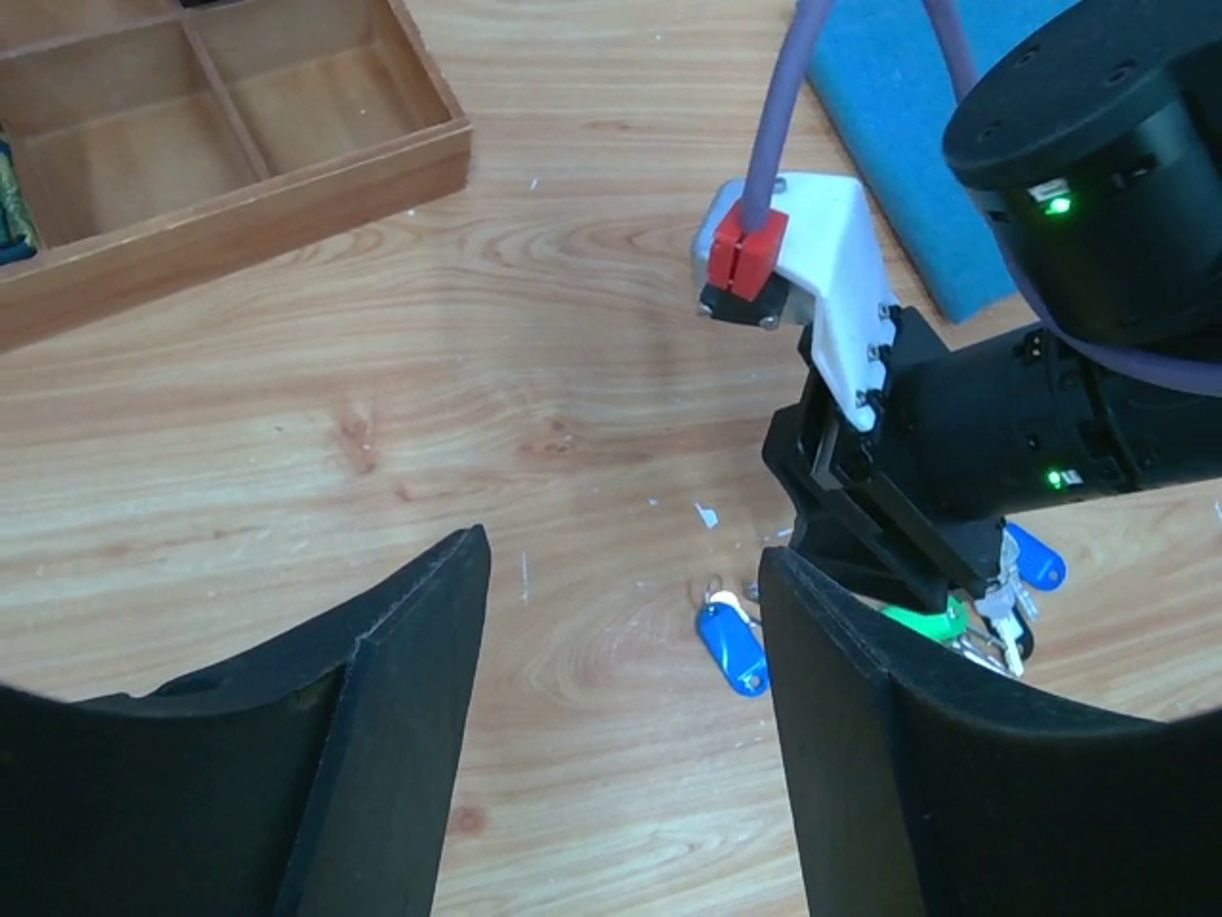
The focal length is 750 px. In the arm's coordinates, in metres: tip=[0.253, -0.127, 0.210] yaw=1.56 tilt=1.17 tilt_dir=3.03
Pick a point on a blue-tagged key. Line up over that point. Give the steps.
Blue-tagged key: at (722, 625)
Spot straight below the gripper: (517, 625)
Gap right in the picture: about 0.096 m
Gap up in the picture: about 0.004 m
Picture right, in the arm's axes = (cos(yaw), sin(yaw)) = (cos(1.56), sin(1.56)) = (0.011, 1.000)
Picture up, in the arm's axes = (-sin(yaw), cos(yaw)) = (-1.000, 0.011)
Move = gap right * picture right + gap up * picture up = 0.096 * (0.011, 1.000) + 0.004 * (-1.000, 0.011) = (-0.003, 0.096) m
Goal = tip + move = (0.253, -0.127) + (-0.003, 0.096) = (0.250, -0.031) m
Distance to move = sqrt((-0.003)^2 + 0.096^2) = 0.096 m
Lined up before moving (within 0.02 m)? 0.096 >= 0.02, so no
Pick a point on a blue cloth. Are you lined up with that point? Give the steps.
Blue cloth: at (881, 81)
Spot straight below the gripper: (517, 625)
Gap right in the picture: about 0.188 m
Gap up in the picture: about 0.319 m
Picture right, in the arm's axes = (cos(yaw), sin(yaw)) = (cos(1.56), sin(1.56)) = (0.011, 1.000)
Picture up, in the arm's axes = (-sin(yaw), cos(yaw)) = (-1.000, 0.011)
Move = gap right * picture right + gap up * picture up = 0.188 * (0.011, 1.000) + 0.319 * (-1.000, 0.011) = (-0.317, 0.192) m
Goal = tip + move = (0.253, -0.127) + (-0.317, 0.192) = (-0.064, 0.065) m
Distance to move = sqrt((-0.317)^2 + 0.192^2) = 0.371 m
Lined up (within 0.02 m)? 0.371 >= 0.02, so no
